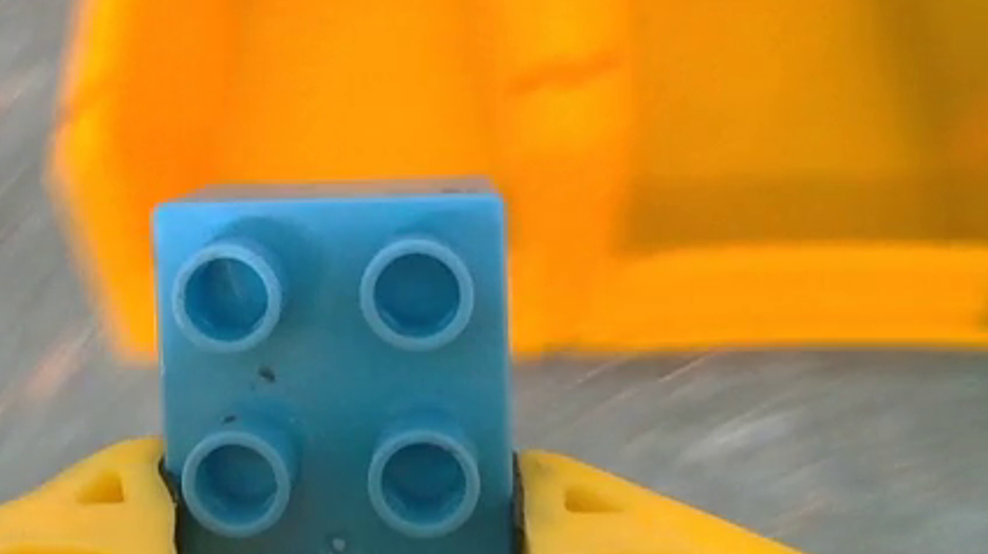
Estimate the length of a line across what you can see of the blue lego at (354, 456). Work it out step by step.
Real size: about 3.1 cm
Edge pixels: (165, 464), (512, 451)
Apparent size = sqrt((512 - 165)^2 + (464 - 451)^2) = 347 px
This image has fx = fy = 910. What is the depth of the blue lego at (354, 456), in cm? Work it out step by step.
Depth = focal length * real size / apparent size = 910 * 3.1 / 347 = 8.1 cm
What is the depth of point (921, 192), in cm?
26.1
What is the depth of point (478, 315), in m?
0.079
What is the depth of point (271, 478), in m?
0.082
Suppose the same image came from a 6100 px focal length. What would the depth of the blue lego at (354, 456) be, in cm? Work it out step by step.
Depth = focal length * real size / apparent size = 6100 * 3.1 / 347 = 54.5 cm
